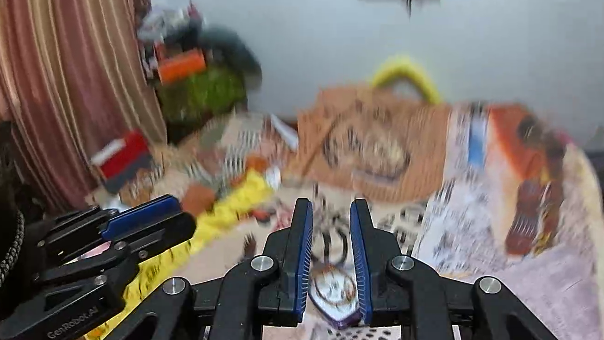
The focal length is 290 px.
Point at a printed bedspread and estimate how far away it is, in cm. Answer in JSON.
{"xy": [514, 209], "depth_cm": 45.6}
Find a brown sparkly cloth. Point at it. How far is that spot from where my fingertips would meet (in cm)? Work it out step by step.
Where the fingertips would meet: at (328, 217), depth ≈ 12.9 cm
Brown sparkly cloth: at (370, 142), depth ≈ 69.7 cm
Ahead = object depth − fingertip depth = 69.7 − 12.9 = 56.8 cm
Right of the fingertips ≈ 10.8 cm
Down from the fingertips ≈ -2.7 cm
Straight-line distance = √(ahead² + right² + down²) = √(56.8² + 10.8² + (-2.7)²) = 57.9 cm
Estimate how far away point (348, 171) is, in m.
0.66
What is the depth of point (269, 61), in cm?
174.1
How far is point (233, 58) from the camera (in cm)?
163.0
